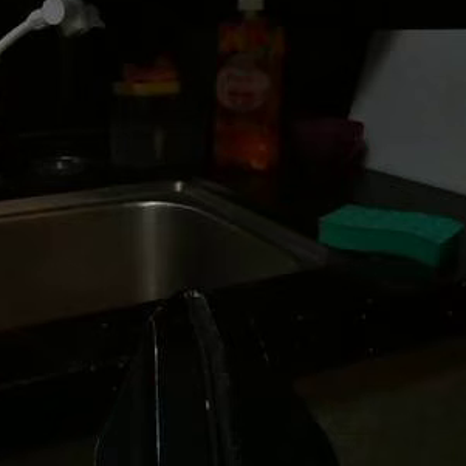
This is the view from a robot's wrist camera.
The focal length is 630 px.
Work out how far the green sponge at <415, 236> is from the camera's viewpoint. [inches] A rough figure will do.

21 in

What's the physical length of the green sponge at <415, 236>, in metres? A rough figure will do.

0.11 m

